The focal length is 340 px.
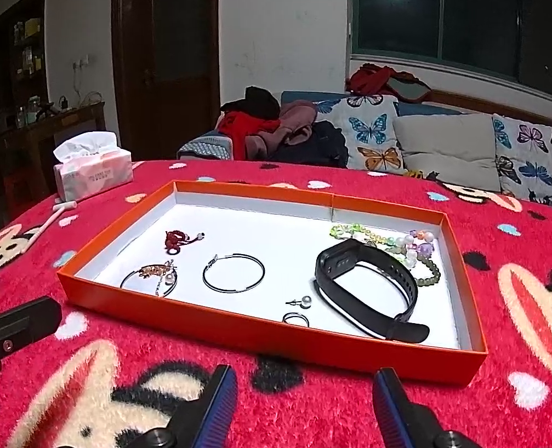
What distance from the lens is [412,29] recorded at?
215.4 cm

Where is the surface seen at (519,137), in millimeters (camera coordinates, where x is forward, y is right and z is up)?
(1457, 1296, 541)

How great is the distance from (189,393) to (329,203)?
0.233 m

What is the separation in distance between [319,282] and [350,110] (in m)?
1.639

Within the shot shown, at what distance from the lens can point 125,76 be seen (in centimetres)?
218.3

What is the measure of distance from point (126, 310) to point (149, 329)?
20mm

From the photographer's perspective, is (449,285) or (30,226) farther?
(30,226)

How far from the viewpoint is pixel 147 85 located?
94.16 inches

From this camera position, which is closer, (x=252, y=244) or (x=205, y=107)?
(x=252, y=244)

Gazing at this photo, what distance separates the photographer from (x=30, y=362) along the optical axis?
0.178 m

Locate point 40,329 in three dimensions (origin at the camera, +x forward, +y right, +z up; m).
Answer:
(0.126, -0.113, -0.043)

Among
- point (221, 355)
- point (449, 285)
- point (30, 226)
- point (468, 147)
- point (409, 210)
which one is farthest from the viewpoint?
point (468, 147)

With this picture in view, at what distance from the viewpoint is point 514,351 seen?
0.591 ft

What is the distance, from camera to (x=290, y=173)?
500 millimetres

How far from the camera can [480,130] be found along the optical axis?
1.534 m

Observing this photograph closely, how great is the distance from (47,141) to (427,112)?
2.932 metres

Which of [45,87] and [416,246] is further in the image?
[45,87]

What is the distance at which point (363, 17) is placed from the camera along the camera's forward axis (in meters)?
2.210

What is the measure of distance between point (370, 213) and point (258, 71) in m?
1.917

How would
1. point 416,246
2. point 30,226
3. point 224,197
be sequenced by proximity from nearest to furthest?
1. point 416,246
2. point 224,197
3. point 30,226

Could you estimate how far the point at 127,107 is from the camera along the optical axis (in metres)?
2.290

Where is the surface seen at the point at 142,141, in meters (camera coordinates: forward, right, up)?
(2.499, -1.056, 0.691)

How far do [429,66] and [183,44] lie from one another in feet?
5.804
